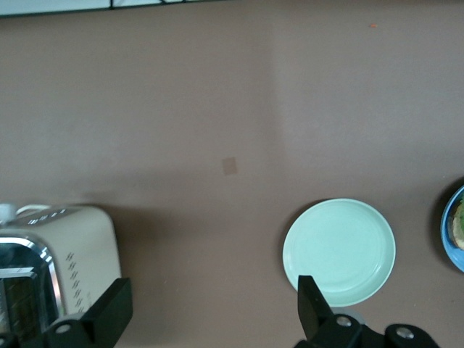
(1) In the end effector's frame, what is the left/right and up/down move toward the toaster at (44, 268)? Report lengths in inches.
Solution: 8.7 left, 2.5 down
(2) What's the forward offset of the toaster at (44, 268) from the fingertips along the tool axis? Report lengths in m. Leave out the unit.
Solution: 0.169
